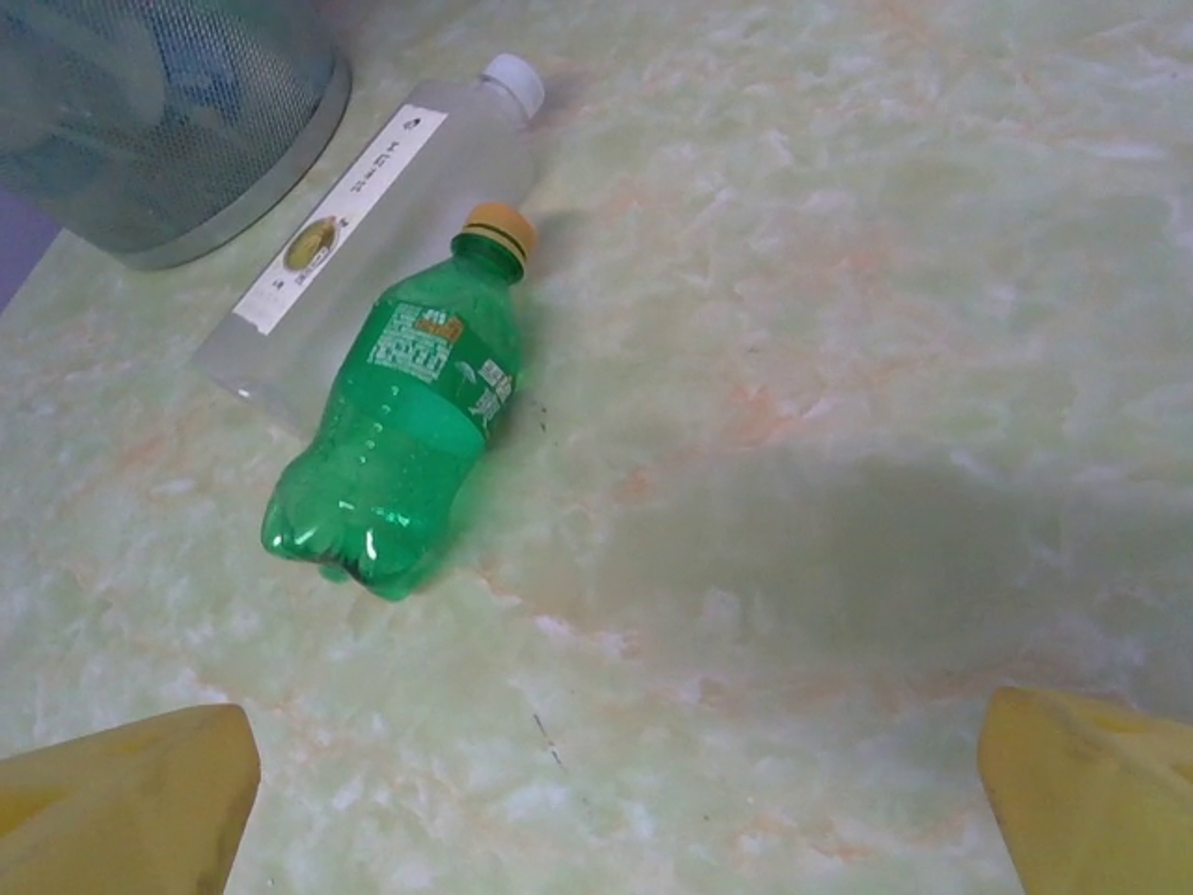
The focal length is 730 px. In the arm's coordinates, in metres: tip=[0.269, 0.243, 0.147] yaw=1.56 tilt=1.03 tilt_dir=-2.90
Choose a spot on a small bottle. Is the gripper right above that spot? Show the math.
Small bottle: at (450, 153)
Going straight down, the gripper lands at: (800, 809)
Offset right in the image ≈ -0.101 m
Offset up in the image ≈ 0.256 m
Image right, in the arm's axes = (cos(yaw), sin(yaw)) = (cos(1.56), sin(1.56)) = (0.011, 1.000)
Image up, in the arm's axes = (-sin(yaw), cos(yaw)) = (-1.000, 0.011)
Move = offset right · image right + offset up · image up = -0.101 · (0.011, 1.000) + 0.256 · (-1.000, 0.011) = (-0.257, -0.098) m
Target = tip + move = (0.269, 0.243) + (-0.257, -0.098) = (0.012, 0.145) m
Length of the move = √((-0.257)² + (-0.098)²) = 0.275 m
Lined up (within 0.02 m)? 0.275 ≥ 0.02, so no
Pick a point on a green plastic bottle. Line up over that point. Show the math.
Green plastic bottle: at (429, 373)
Going straight down, the gripper lands at: (800, 809)
Offset right in the image ≈ -0.096 m
Offset up in the image ≈ 0.137 m
Image right, in the arm's axes = (cos(yaw), sin(yaw)) = (cos(1.56), sin(1.56)) = (0.011, 1.000)
Image up, in the arm's axes = (-sin(yaw), cos(yaw)) = (-1.000, 0.011)
Move = offset right · image right + offset up · image up = -0.096 · (0.011, 1.000) + 0.137 · (-1.000, 0.011) = (-0.138, -0.094) m
Target = tip + move = (0.269, 0.243) + (-0.138, -0.094) = (0.131, 0.149) m
Length of the move = √((-0.138)² + (-0.094)²) = 0.167 m
Lined up to begin with (within 0.02 m)? 0.167 ≥ 0.02, so no
